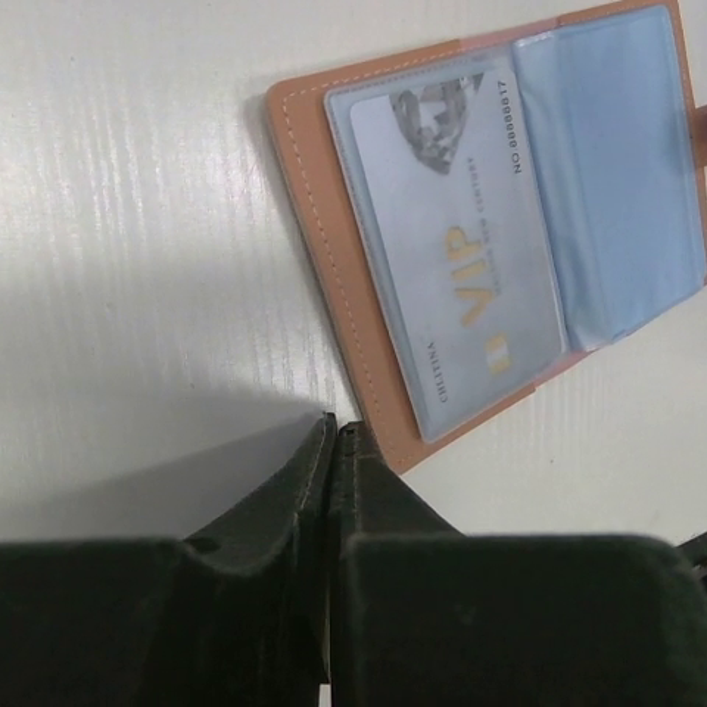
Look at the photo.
Prompt: What is the true length of the pale grey VIP credit card, not its size in pixels in centimetres?
Response: 9.3

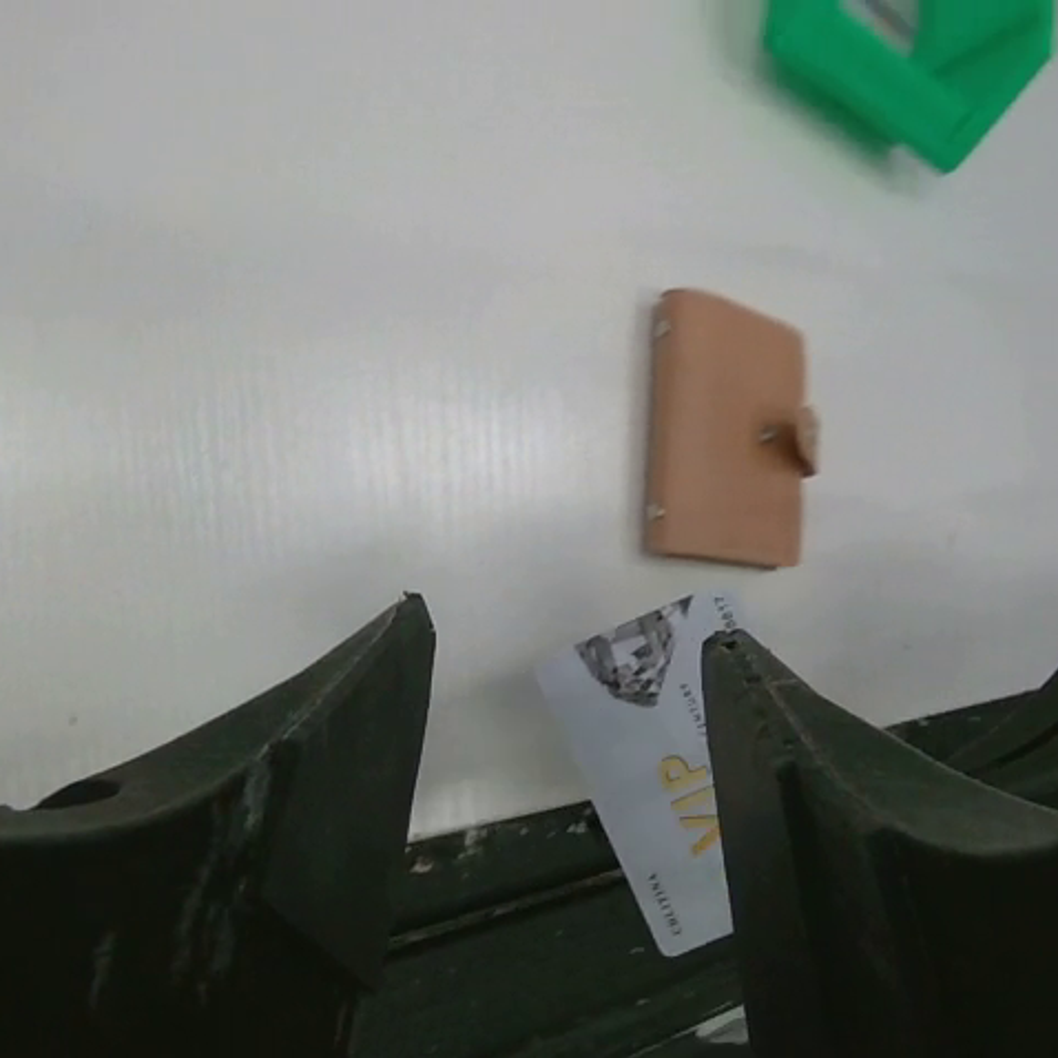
Prompt: What is the true length of the tan-brown leather fold-over card holder, not its size in pixels in centimetres?
Response: 10.5

